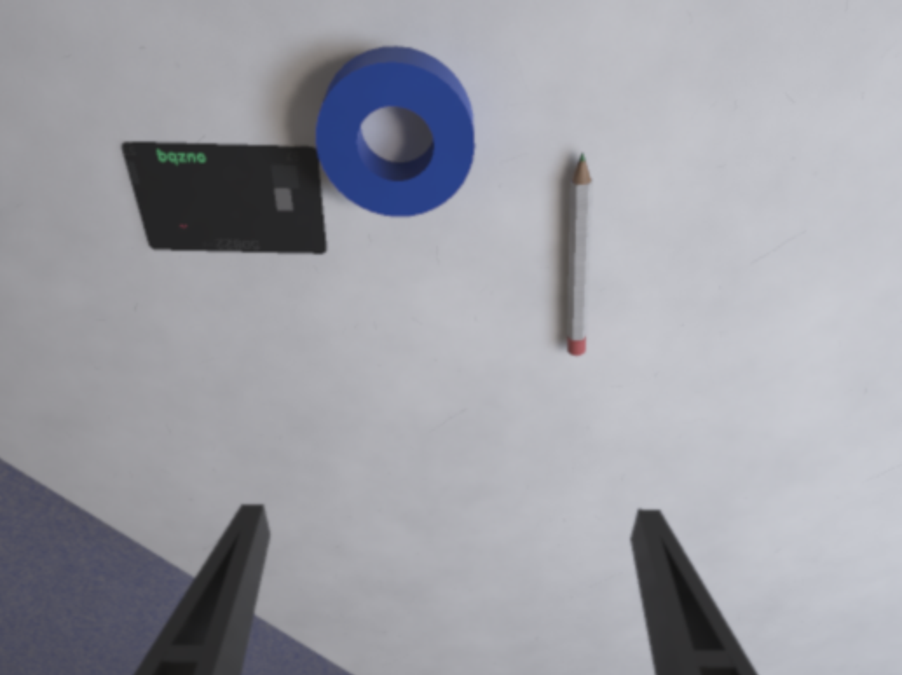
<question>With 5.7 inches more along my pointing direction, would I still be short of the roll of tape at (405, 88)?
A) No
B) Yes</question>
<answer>B) Yes</answer>
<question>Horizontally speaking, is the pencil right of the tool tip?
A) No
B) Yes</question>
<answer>B) Yes</answer>
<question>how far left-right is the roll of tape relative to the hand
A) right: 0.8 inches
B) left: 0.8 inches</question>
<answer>B) left: 0.8 inches</answer>
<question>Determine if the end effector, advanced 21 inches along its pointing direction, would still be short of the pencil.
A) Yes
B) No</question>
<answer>B) No</answer>
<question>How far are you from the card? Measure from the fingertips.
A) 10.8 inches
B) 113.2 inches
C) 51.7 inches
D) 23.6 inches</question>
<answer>A) 10.8 inches</answer>
